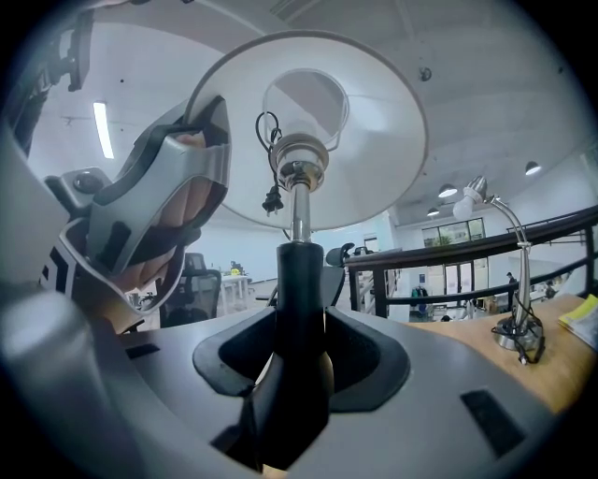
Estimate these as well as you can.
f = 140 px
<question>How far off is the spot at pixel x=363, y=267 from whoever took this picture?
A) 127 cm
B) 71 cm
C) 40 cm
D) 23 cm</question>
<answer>B</answer>
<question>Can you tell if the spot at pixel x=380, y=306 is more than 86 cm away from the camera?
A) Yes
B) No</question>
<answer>B</answer>
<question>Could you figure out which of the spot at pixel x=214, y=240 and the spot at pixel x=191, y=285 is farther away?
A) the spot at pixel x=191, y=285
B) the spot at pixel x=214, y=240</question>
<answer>B</answer>
